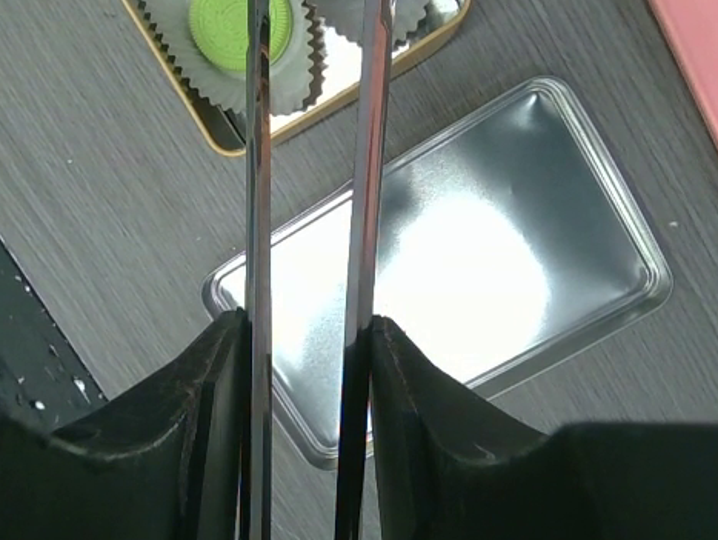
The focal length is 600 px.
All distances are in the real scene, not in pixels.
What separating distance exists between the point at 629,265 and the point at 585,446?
0.271 m

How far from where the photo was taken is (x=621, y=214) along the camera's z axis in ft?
0.906

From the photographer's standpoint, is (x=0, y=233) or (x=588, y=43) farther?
(x=0, y=233)

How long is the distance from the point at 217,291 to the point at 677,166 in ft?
0.723

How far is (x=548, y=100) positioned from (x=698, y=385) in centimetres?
15.2

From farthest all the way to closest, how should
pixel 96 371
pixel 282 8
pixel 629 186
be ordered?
pixel 96 371 → pixel 629 186 → pixel 282 8

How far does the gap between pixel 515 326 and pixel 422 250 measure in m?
0.058

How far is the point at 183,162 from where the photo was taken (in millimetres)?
286

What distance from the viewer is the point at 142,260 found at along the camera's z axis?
29.9 centimetres

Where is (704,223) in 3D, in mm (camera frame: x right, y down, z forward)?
(154, -21, 276)

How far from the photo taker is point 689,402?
296mm

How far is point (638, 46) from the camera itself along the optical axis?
0.260 metres

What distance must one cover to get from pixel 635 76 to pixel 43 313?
31.0 cm

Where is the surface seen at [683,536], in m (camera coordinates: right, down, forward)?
(0.016, 0.013, 0.032)

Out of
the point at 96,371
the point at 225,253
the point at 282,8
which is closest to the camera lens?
the point at 282,8

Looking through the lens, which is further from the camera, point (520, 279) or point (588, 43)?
point (520, 279)

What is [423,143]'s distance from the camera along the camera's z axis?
0.902 feet

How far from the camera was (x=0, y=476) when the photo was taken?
3.2cm

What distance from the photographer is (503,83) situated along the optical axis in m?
0.268

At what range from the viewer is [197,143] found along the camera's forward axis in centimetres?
28.3

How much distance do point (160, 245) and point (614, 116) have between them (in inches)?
8.67

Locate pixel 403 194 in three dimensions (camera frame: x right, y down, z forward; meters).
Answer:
(0.020, -0.035, 0.282)

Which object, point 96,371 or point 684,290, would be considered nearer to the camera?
point 684,290
